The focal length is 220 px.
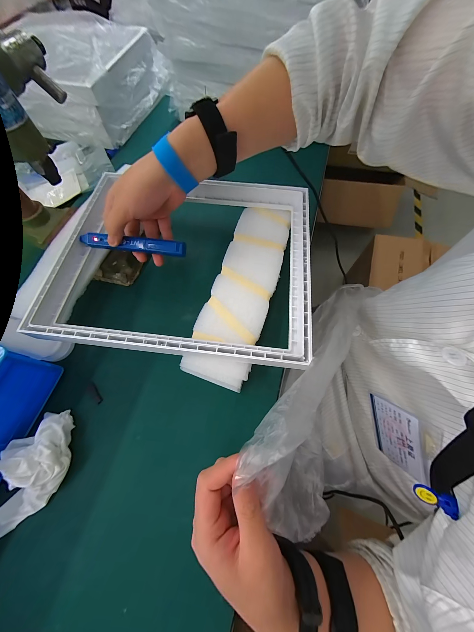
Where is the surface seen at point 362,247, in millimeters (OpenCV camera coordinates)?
(720, -393, 1238)

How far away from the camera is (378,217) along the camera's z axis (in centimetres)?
107.5

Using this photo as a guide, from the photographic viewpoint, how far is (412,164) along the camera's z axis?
24.3 centimetres

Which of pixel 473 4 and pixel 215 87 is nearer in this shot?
pixel 473 4

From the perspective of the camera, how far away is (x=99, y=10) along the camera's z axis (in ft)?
2.322

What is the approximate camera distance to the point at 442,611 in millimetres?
150

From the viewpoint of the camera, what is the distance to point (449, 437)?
0.688 ft

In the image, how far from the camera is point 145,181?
0.229 meters

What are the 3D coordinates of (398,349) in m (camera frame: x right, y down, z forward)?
(0.194, 0.040, 0.260)

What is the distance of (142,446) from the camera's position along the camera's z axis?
0.858 feet

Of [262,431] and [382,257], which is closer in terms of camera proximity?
[262,431]

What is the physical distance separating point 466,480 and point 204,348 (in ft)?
0.834

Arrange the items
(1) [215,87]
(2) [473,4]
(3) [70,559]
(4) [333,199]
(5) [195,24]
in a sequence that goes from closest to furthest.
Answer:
(2) [473,4] → (3) [70,559] → (5) [195,24] → (1) [215,87] → (4) [333,199]

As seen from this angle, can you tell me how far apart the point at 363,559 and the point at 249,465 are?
241mm

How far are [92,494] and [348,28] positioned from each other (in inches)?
20.41

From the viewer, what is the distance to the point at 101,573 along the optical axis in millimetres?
212

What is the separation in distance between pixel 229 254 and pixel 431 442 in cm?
32.1

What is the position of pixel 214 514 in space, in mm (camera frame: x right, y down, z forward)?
(-18, 156, 170)

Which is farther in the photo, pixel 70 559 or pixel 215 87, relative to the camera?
pixel 215 87

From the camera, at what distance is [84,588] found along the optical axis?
0.683 ft

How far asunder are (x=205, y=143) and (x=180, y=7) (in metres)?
0.330

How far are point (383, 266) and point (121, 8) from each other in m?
1.179

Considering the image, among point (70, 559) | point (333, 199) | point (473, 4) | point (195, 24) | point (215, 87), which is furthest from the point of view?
point (333, 199)
